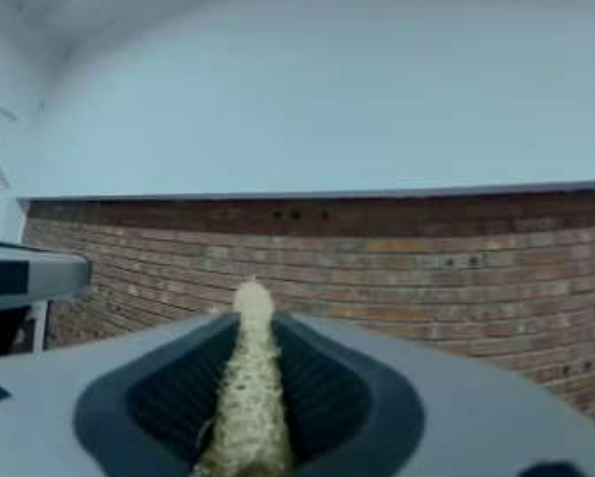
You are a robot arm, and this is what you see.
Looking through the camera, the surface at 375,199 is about 994 mm away.
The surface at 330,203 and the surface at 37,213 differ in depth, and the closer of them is the surface at 330,203.
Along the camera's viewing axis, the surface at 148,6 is 1431 mm out.
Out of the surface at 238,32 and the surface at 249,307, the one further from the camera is the surface at 238,32.
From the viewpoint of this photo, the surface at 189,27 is 1241 mm away.
